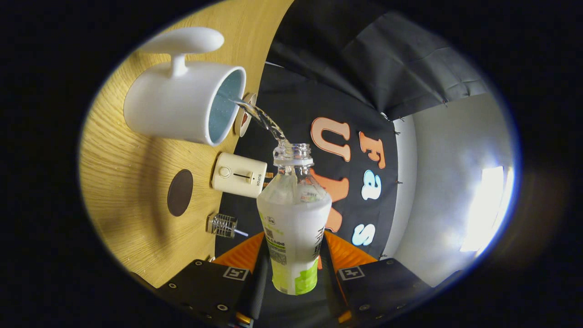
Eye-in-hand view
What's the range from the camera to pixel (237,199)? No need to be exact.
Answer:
Approximately 62 centimeters.
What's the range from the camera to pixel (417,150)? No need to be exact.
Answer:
Approximately 215 centimeters.
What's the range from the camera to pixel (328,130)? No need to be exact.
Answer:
Approximately 90 centimeters.
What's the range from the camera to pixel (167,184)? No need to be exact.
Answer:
Approximately 16 centimeters.
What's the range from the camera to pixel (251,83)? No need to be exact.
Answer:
Approximately 46 centimeters.
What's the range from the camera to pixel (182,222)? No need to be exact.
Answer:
Approximately 22 centimeters.
